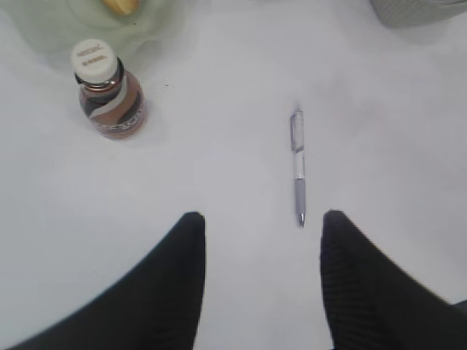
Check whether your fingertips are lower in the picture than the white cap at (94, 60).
yes
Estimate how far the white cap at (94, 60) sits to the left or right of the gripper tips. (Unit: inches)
left 5.0 inches
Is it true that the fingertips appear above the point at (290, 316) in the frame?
yes
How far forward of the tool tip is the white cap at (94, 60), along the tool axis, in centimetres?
21.6 centimetres
